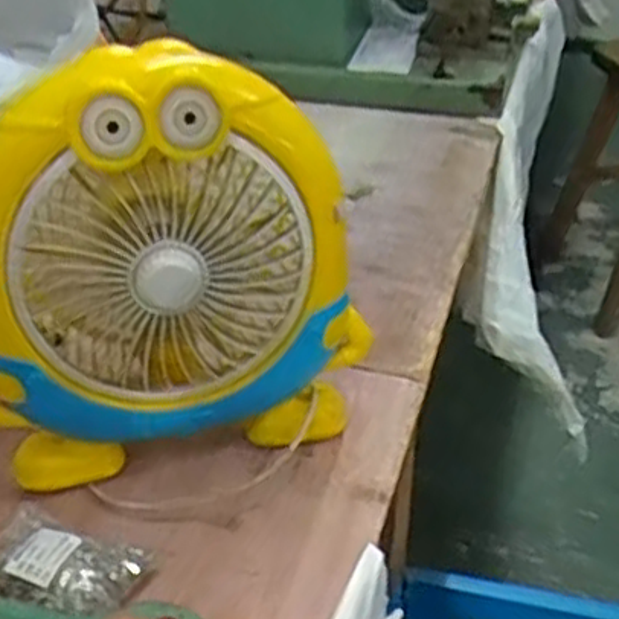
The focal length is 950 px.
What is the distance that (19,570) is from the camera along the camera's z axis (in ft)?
1.781

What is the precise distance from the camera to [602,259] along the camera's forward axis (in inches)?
89.07

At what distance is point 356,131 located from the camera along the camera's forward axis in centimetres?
102.8

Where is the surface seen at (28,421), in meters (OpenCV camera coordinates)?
(-0.185, 0.074, 0.618)

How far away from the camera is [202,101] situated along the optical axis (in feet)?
1.735

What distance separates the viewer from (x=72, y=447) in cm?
64.1

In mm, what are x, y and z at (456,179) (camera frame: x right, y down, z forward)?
(153, -136, 996)

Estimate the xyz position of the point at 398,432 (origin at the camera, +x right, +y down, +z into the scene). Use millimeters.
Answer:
(65, 90, 691)

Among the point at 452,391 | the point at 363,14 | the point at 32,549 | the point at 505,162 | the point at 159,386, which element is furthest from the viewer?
the point at 452,391

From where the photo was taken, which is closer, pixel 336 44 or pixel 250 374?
pixel 250 374

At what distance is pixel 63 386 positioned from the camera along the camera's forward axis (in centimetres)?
59.9

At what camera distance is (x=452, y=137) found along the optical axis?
106.0 centimetres

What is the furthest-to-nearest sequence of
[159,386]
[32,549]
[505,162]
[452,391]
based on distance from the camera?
[452,391], [505,162], [159,386], [32,549]

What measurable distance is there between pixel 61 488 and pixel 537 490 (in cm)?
112.2

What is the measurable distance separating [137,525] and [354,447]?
161 mm

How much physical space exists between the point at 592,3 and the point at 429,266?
115.6 cm

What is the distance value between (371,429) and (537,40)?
760 millimetres

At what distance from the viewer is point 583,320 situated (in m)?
2.110

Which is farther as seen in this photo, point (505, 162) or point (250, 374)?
point (505, 162)

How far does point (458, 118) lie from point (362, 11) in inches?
7.30

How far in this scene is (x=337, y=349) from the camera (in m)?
0.668

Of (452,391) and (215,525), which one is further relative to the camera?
(452,391)

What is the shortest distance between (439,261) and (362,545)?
346mm
